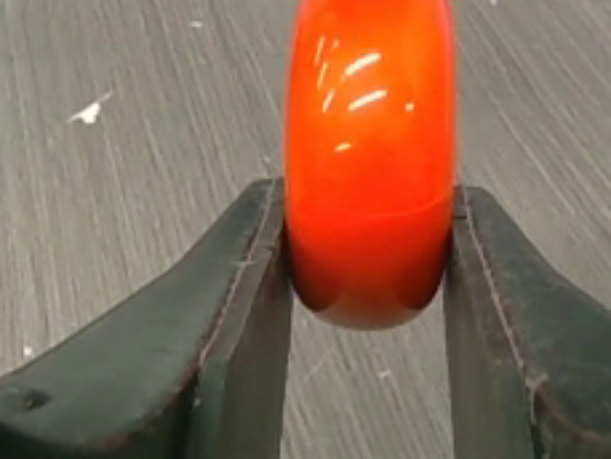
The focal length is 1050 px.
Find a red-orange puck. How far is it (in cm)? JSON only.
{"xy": [374, 134], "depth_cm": 12.3}
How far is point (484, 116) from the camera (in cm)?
42.5
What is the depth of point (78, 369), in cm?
8.2
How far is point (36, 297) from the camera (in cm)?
34.6
